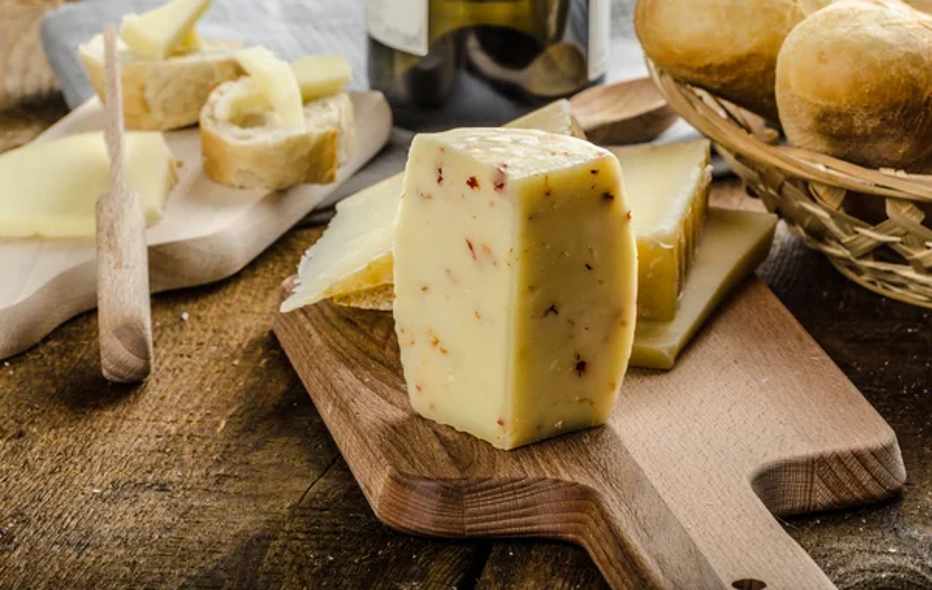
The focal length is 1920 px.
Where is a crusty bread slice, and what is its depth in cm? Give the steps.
Pixel: (163, 81)
Edge pixels: (90, 83), (241, 75)
Size in the image = sqrt((241 - 90)**2 + (83 - 75)**2) = 151 px
Actual size ~ 5.3 cm
Depth = focal length * actual size / size in the image = 1920 * 5.3 / 151 = 67.4 cm
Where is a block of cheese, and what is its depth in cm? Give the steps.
Pixel: (513, 281)
Edge pixels: (504, 129), (522, 443)
Size in the image = sqrt((522 - 504)**2 + (443 - 129)**2) = 315 px
Actual size ~ 7.6 cm
Depth = focal length * actual size / size in the image = 1920 * 7.6 / 315 = 46.3 cm
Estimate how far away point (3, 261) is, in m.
0.571
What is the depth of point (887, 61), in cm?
51.0
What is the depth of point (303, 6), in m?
0.812
